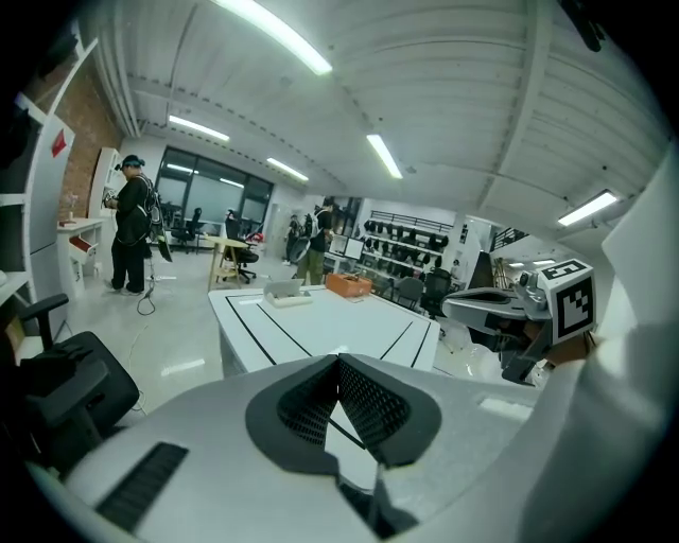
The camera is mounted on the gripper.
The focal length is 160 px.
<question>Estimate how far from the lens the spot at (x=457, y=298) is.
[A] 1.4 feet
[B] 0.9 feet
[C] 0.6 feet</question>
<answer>C</answer>
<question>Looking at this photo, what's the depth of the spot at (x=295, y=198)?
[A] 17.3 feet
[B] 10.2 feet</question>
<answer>A</answer>
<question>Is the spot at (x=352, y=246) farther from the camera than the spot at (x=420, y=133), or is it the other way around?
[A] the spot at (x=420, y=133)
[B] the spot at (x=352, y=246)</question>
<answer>B</answer>
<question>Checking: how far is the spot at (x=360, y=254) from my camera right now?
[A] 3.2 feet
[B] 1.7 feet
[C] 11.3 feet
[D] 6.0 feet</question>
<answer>C</answer>
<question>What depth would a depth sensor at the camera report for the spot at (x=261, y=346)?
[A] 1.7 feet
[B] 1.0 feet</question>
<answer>B</answer>
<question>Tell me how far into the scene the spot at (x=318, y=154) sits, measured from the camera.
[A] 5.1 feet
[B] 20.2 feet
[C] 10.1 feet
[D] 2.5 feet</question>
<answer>C</answer>
